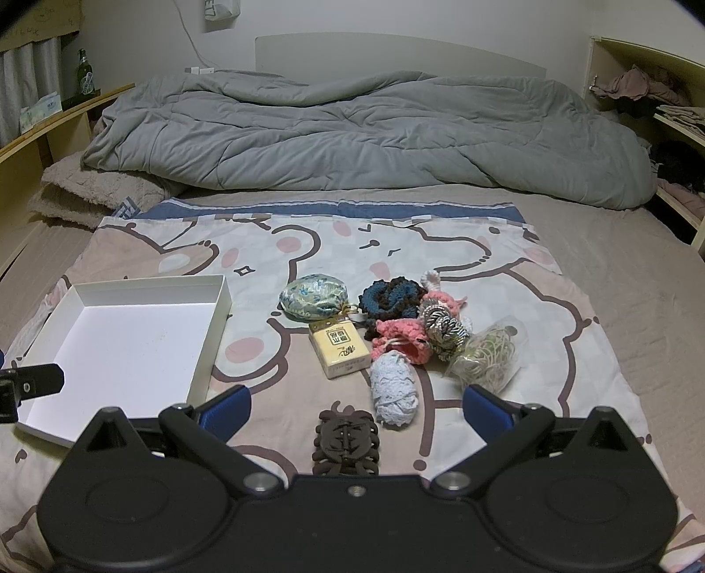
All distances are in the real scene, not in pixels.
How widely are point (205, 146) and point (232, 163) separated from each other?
0.282ft

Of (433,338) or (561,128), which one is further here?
(561,128)

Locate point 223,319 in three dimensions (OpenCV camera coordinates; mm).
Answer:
(-180, 17, 407)

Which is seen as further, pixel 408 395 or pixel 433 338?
pixel 433 338

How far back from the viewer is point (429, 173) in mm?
758

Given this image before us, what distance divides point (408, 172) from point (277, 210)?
0.333 meters

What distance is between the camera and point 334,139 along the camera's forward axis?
2.429ft

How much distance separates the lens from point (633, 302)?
1.570 feet

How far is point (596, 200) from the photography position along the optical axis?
2.466ft

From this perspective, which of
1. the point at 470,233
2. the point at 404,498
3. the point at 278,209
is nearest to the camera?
the point at 404,498

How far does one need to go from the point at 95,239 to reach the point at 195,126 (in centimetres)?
38.6

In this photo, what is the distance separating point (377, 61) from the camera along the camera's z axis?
938 mm

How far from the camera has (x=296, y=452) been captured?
0.300 metres

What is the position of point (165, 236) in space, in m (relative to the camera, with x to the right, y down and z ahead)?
(-0.392, -0.140, 0.567)

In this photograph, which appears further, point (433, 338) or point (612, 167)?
point (612, 167)

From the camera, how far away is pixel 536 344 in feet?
1.318

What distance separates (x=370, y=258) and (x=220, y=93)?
0.775 meters

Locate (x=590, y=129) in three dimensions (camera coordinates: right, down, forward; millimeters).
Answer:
(778, -598, 786)

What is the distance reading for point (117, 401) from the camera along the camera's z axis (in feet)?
1.041

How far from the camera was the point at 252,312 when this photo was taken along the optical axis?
43.8cm

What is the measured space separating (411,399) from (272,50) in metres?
1.244

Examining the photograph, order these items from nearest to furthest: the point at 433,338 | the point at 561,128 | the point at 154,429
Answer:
the point at 154,429 < the point at 433,338 < the point at 561,128

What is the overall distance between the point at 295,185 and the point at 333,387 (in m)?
0.551
